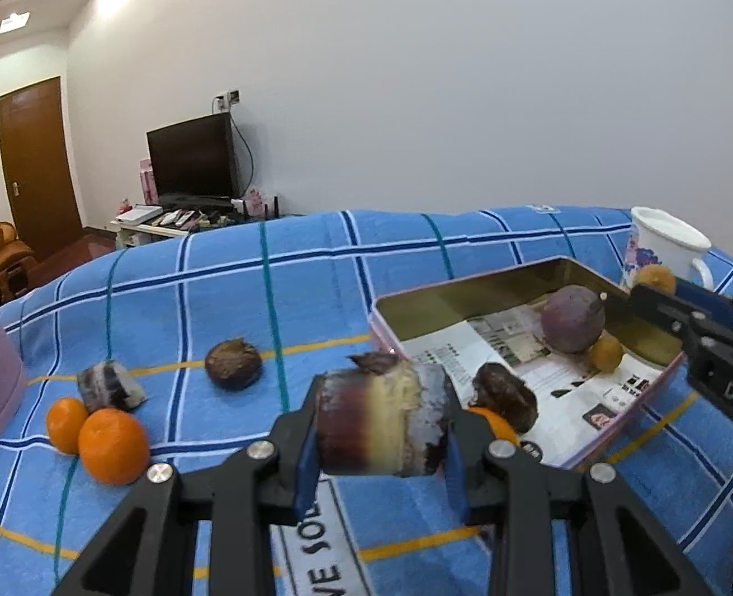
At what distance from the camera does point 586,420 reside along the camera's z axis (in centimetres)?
17.5

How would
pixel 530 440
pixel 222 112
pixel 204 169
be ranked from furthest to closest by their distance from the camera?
pixel 204 169 > pixel 222 112 > pixel 530 440

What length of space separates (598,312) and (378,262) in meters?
0.18

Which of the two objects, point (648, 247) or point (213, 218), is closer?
point (648, 247)

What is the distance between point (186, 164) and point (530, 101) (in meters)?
1.71

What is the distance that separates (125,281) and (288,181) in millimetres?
1407

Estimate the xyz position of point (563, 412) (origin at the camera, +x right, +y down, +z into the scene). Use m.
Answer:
(0.126, 0.074, 0.184)

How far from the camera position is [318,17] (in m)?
1.07

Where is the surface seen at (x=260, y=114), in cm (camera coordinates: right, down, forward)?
(-52.2, -88.5, 142.9)

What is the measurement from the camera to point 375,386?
8.9cm

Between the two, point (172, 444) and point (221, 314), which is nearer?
point (172, 444)

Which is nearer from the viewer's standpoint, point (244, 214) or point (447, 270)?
point (447, 270)

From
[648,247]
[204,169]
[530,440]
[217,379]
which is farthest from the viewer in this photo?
[204,169]

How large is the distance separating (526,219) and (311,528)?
1.127ft

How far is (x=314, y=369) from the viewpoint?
0.765 feet

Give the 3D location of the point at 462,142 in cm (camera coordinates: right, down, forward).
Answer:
(34.5, -56.8, 112.4)

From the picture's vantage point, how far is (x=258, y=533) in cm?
5.2

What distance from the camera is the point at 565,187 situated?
1.02 meters

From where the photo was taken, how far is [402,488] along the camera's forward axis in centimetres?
15.5

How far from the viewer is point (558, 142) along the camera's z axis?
0.96 m

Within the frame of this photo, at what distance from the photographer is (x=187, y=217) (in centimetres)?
162.2

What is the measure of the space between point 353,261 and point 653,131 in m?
1.21

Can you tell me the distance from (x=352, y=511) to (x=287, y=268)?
197mm
